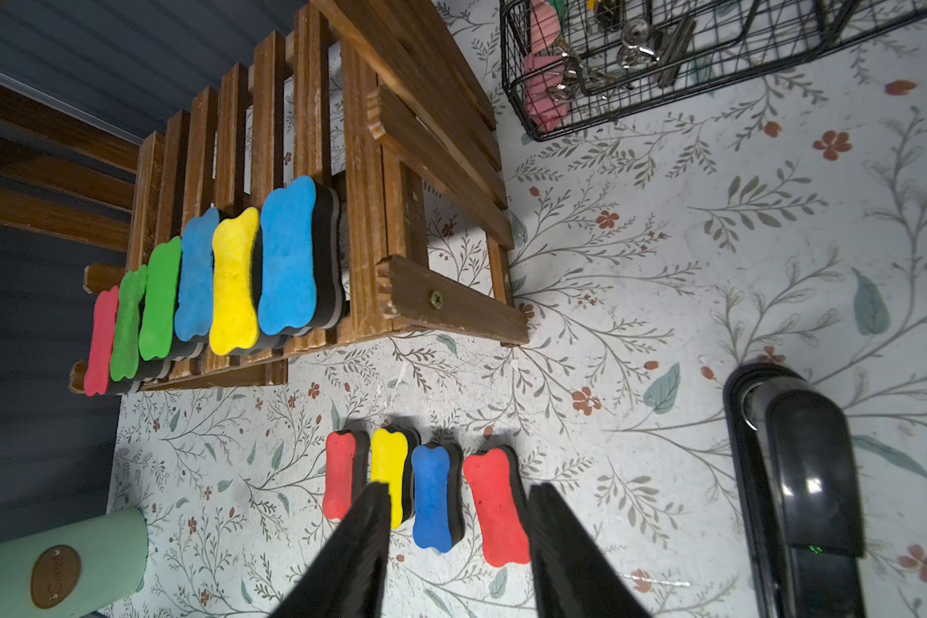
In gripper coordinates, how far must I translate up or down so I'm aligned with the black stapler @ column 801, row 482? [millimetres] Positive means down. 46
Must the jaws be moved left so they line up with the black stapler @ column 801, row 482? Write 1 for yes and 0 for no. 0
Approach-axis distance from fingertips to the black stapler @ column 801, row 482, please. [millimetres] 42
